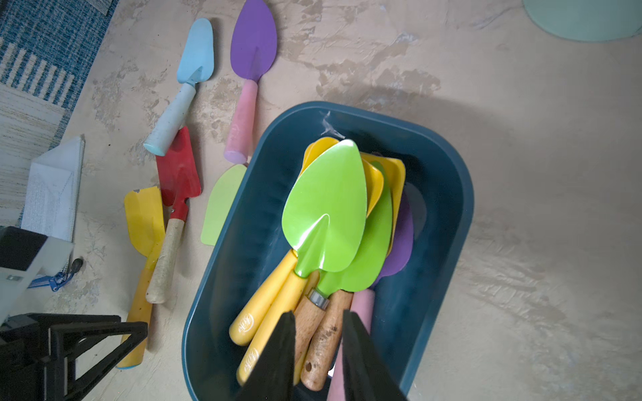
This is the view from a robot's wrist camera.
Query: By how much, and which way, is the yellow shovel at <144, 216> off to the side of the gripper? A rough figure will do. Say it as you would aloud.
Result: twenty-three centimetres left
Query: how much do we translate the arm in the plane at right angles to the fingers to target the storage box at <465, 194>
A rough figure will do. Say it as you would aloud.
Result: nine centimetres right and three centimetres up
Query: What's the along-axis gap between the gripper tips and the storage box at <465, 194>? A rough figure will do. Say it as you would aloud.
Result: six centimetres
Query: Along the gripper's pointing direction, would the yellow shovel at <144, 216> lie beyond a 50 centimetres advance?
Result: nope
